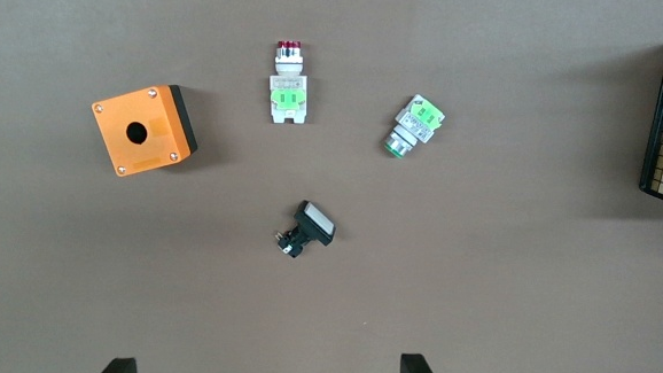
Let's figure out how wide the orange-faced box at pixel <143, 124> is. 8.8 cm
